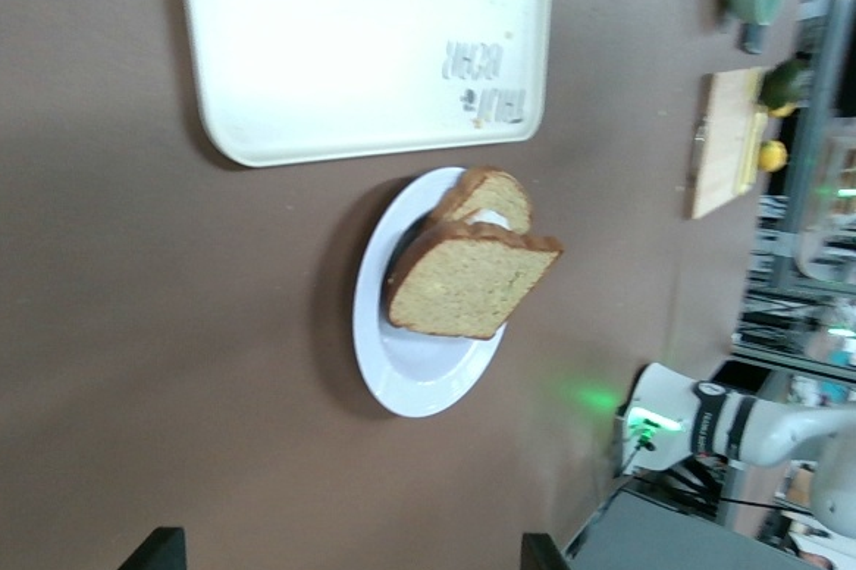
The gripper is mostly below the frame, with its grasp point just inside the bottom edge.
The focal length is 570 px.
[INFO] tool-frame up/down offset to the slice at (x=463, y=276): Up by 9.4 centimeters.
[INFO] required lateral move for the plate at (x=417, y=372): Right.
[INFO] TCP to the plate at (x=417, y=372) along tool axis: 35.8 centimeters.
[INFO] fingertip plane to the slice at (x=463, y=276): 30.5 centimeters.
